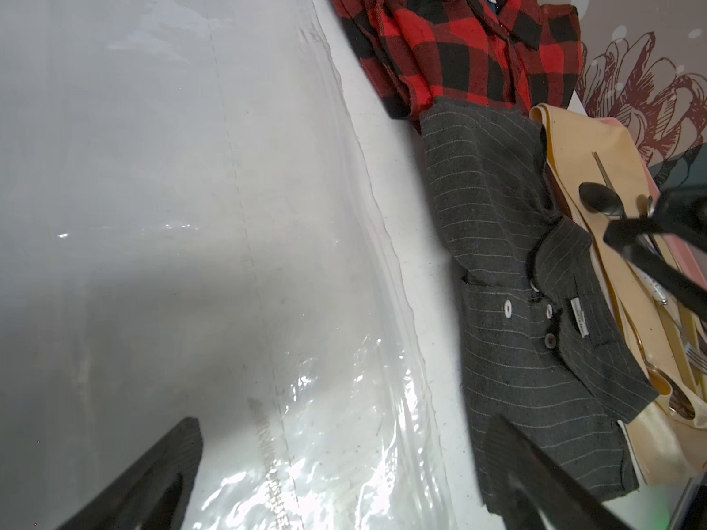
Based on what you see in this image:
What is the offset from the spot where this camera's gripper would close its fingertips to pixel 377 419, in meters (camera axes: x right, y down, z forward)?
(0.019, 0.041, 0.092)

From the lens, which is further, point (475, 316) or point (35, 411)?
point (475, 316)

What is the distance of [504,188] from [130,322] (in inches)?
11.60

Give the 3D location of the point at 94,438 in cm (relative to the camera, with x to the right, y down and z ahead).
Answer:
(-11.5, 7.2, 12.7)

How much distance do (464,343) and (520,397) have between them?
1.81 inches

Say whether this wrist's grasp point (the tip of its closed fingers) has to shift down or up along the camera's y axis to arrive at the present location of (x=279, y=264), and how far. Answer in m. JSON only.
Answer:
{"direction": "up", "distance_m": 0.049}

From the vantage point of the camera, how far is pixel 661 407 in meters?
0.312

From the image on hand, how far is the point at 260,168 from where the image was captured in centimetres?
19.6

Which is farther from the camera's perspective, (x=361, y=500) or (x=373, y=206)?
(x=373, y=206)

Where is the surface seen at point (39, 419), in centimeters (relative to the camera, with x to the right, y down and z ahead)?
(-13.3, 6.1, 12.1)

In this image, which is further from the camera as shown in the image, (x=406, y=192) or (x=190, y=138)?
(x=406, y=192)

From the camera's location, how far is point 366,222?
224mm

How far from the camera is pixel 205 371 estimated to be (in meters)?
0.153

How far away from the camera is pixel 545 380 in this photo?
21.8 centimetres

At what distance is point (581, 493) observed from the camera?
0.068 metres

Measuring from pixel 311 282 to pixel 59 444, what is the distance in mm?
135

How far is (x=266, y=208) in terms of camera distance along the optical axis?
0.191 m

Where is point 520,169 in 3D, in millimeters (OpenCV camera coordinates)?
(164, -89, 299)

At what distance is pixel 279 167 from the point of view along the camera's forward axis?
204 mm

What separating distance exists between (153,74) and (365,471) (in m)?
0.262

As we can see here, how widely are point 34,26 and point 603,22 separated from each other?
0.682 metres

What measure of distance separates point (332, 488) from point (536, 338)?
0.186 metres

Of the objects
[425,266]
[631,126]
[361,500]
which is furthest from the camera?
[631,126]

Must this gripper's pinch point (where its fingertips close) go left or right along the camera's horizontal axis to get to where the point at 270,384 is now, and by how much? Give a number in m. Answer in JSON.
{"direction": "left", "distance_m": 0.043}

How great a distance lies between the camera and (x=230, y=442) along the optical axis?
15.0 centimetres

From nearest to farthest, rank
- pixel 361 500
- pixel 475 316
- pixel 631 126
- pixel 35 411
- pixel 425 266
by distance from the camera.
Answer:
pixel 35 411 → pixel 361 500 → pixel 475 316 → pixel 425 266 → pixel 631 126

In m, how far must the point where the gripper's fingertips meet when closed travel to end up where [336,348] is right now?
0.092
